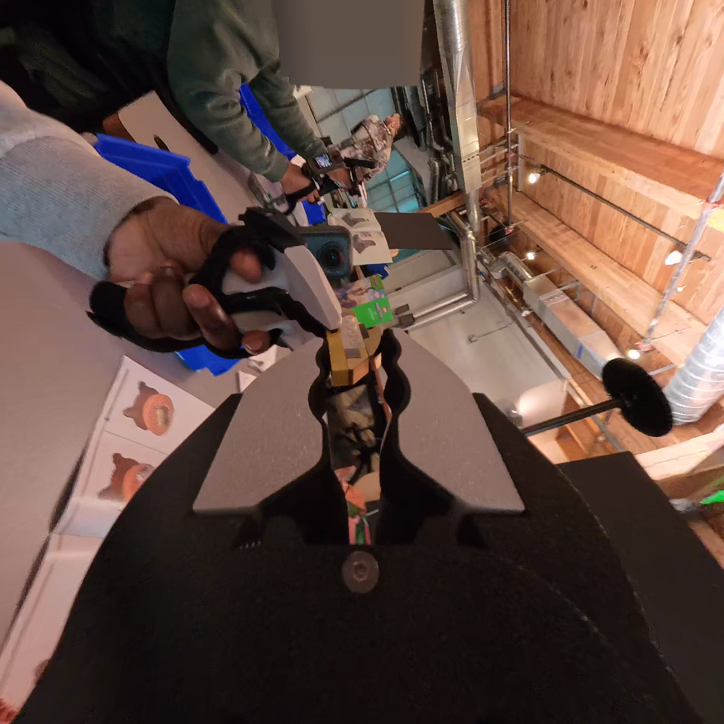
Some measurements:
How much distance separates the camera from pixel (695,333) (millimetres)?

It's about 2684 mm away.

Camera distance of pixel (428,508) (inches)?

Depth: 2.6 in.

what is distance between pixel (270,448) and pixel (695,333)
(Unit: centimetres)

Best guess: 396.2 cm.

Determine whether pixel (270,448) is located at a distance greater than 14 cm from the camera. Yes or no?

No.

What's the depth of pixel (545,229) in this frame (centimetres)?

Approximately 412.5 cm.

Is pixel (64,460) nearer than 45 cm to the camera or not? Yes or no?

Yes.

